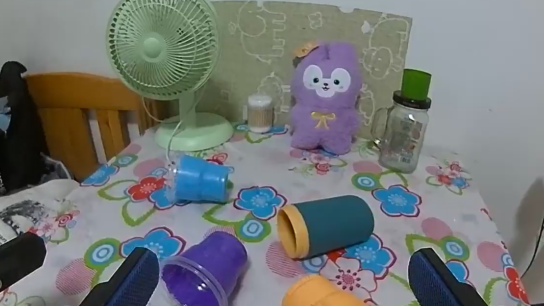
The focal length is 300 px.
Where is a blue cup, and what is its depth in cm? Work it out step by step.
Position in the image: (199, 179)
Edges: (172, 178), (228, 178)
Apparent size = 228 - 172 = 56 px
Actual size ≈ 7.8 cm
Depth = focal length × actual size / apparent size = 300 × 7.8 / 56 = 41.8 cm
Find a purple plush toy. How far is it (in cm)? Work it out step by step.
Position in the image: (327, 80)
Edges: (294, 97), (356, 98)
Apparent size = √((356 - 294)² + (98 - 97)²) = 62 px
Actual size ≈ 12.0 cm
Depth = focal length × actual size / apparent size = 300 × 12.0 / 62 = 58.1 cm
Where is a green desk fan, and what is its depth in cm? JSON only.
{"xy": [163, 38], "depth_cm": 43.1}
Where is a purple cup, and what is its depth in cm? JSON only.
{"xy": [202, 277], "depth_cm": 24.9}
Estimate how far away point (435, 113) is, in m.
0.613
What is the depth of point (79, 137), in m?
0.801
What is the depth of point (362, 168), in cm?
54.3
